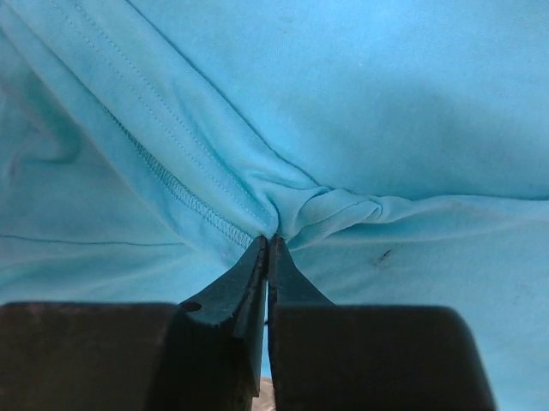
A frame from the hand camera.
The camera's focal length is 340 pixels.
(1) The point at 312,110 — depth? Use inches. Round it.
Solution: 6
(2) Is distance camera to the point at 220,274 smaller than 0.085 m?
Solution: no
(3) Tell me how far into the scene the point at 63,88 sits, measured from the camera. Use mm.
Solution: 134
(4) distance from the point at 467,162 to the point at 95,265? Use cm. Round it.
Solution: 18
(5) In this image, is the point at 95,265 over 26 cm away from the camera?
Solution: no
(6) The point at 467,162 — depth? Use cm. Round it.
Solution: 14
